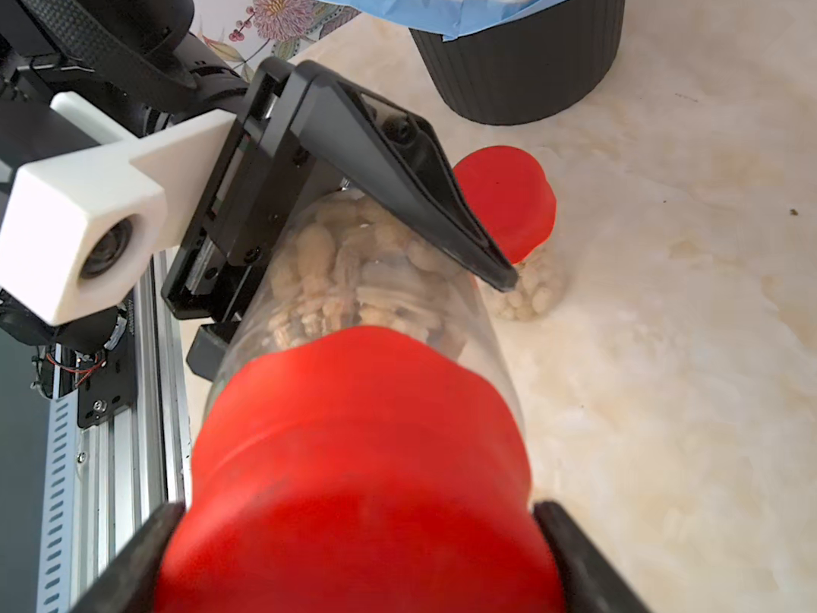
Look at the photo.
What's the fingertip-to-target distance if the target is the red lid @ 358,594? Looks like 24 mm.
